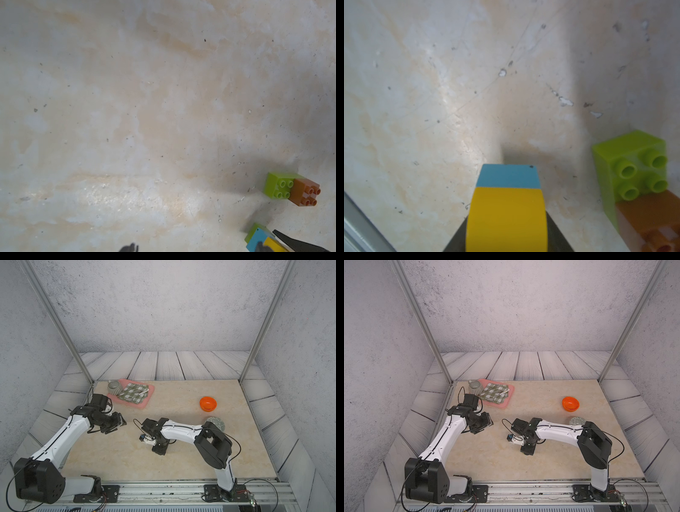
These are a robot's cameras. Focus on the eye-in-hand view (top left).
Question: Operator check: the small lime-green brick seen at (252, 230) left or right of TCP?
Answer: right

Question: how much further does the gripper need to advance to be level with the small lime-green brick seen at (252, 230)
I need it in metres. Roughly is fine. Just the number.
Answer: 0.15

